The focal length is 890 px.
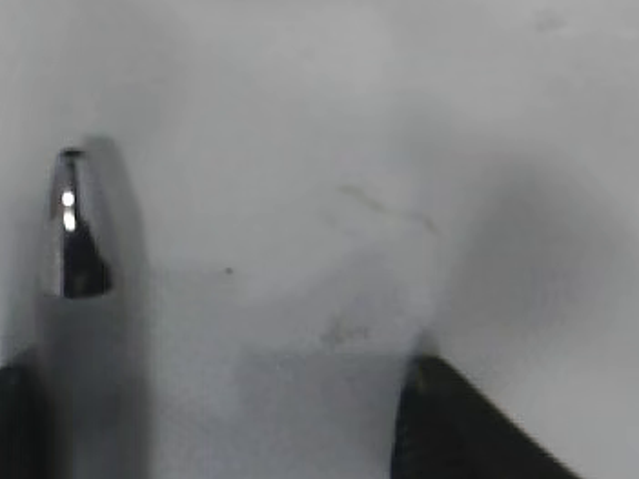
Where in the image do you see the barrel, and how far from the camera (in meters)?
(86, 405), 0.111 meters

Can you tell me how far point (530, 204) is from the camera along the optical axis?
11.2 centimetres

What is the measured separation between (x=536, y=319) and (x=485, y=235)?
0.047 feet

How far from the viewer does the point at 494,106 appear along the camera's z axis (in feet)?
0.346

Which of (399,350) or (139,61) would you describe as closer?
(139,61)

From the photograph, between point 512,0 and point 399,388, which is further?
point 399,388

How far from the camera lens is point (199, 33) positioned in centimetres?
9.9

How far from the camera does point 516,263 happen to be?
11.6cm

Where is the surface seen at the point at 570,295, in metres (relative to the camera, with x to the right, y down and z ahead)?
(0.031, 0.007, 0.118)

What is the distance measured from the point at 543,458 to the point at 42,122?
66 mm

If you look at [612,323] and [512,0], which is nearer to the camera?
[512,0]

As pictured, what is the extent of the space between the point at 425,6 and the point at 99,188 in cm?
4.3

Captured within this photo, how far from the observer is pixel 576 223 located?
11.3cm

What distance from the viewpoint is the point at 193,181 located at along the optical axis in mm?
107

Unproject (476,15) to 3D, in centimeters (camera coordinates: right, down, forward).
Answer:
(1.7, -2.5, 10.0)

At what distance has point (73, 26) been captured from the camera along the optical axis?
0.097 meters

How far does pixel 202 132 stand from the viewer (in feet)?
0.342
